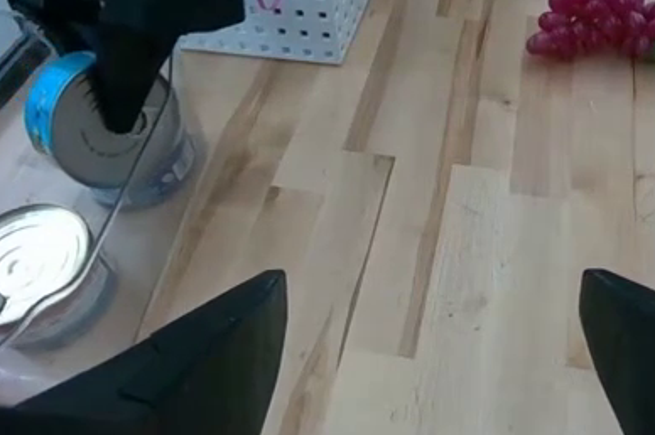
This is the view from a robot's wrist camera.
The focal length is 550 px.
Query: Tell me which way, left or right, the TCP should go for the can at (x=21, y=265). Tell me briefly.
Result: Left.
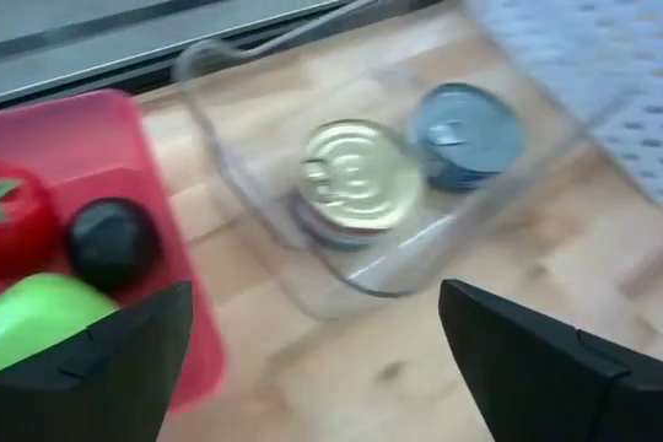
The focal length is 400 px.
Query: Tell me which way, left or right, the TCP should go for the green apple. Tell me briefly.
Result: Left.
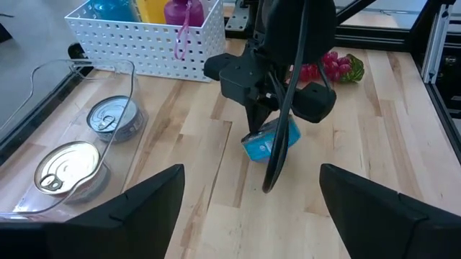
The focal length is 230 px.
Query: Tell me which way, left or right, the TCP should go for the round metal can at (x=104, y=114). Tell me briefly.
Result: Left.
